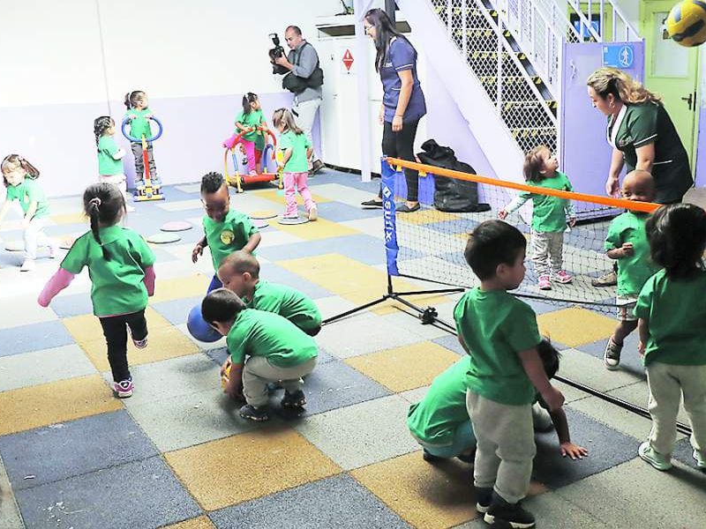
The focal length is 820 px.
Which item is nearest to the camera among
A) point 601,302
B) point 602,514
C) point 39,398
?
point 602,514

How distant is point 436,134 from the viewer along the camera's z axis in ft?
35.4

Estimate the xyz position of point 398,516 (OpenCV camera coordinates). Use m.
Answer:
(0.20, 1.09, 3.55)

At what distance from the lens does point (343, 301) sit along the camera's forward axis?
672 centimetres

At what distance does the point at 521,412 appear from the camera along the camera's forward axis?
3238 millimetres

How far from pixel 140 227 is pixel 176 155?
3.67 metres

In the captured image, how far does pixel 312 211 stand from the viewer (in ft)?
32.7

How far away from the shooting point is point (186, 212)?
11.0 meters

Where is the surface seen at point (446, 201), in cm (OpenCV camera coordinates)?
(113, -77, 997)

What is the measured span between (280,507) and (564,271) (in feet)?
13.8

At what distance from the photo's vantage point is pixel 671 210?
11.5 feet

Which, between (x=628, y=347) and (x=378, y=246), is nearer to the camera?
(x=628, y=347)

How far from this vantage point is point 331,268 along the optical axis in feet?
25.6

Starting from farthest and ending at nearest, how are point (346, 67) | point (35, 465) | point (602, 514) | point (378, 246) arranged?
point (346, 67), point (378, 246), point (35, 465), point (602, 514)

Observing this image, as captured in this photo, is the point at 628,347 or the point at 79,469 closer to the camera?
the point at 79,469

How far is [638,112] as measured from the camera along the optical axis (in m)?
6.05

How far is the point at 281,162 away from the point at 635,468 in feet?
22.9

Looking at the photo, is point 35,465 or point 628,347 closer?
point 35,465

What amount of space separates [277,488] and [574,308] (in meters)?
3.33

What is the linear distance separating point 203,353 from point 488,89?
5.79 m

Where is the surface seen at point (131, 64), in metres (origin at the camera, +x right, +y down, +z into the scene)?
(-3.50, -3.15, 12.81)

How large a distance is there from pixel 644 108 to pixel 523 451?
3674mm

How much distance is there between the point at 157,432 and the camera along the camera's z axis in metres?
4.47
